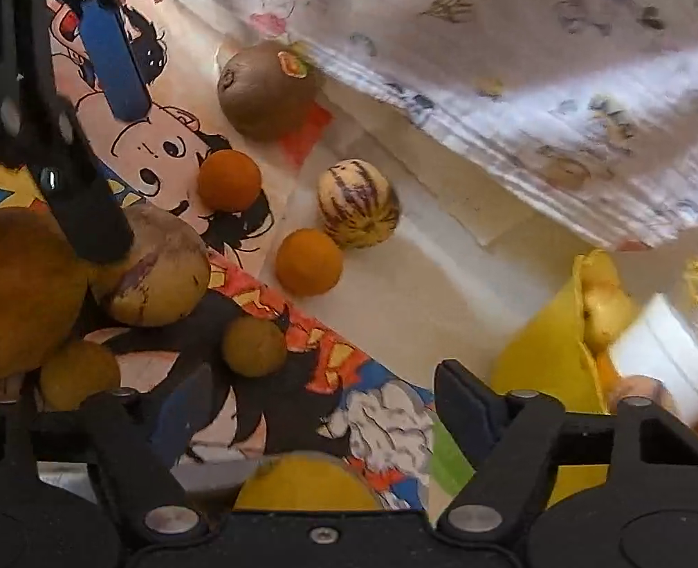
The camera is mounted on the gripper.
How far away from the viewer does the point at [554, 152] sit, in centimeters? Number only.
30
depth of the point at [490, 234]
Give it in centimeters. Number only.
39
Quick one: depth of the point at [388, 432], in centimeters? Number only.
26
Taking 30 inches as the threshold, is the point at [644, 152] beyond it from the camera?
no
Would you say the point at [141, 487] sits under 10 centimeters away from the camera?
yes
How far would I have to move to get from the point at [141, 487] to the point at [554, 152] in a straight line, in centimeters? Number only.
31
